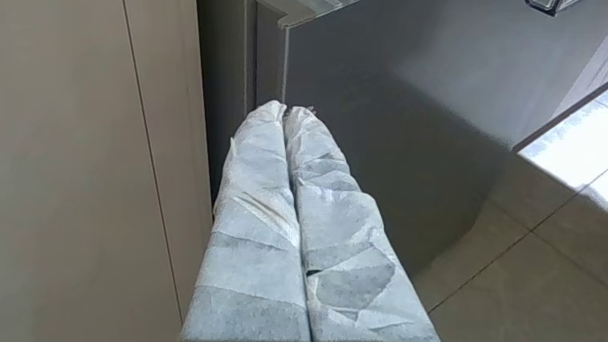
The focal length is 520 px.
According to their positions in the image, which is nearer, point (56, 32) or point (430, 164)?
point (56, 32)

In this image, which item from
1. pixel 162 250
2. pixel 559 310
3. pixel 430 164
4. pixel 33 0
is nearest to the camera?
pixel 33 0

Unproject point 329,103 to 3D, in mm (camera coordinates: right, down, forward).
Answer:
(22, -66, 514)

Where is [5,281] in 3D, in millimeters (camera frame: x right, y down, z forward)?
(-292, 108, 485)

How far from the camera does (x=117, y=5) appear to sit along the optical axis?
388 mm

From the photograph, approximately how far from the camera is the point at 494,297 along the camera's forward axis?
1.179 m

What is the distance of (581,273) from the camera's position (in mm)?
1236

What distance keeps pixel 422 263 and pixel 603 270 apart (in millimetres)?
415

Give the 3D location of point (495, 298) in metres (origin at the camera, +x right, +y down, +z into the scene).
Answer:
(0.393, 0.264, 1.176)

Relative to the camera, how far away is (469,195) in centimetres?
106.6

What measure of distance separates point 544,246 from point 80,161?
110.9 cm

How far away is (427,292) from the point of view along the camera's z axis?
117.2cm

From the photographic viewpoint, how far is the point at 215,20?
0.480 m

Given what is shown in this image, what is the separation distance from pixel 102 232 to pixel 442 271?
849mm

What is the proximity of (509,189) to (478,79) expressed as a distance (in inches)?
27.74

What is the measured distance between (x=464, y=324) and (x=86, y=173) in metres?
0.896

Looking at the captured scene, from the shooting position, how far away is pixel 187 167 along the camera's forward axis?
1.861ft

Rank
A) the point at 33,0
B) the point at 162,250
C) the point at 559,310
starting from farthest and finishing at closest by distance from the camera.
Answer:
the point at 559,310, the point at 162,250, the point at 33,0

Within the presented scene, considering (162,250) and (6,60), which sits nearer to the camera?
(6,60)

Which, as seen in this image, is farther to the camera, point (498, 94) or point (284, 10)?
point (498, 94)

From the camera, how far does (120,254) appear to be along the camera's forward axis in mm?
579

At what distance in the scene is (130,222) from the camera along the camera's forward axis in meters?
0.558

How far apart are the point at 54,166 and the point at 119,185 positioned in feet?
0.268
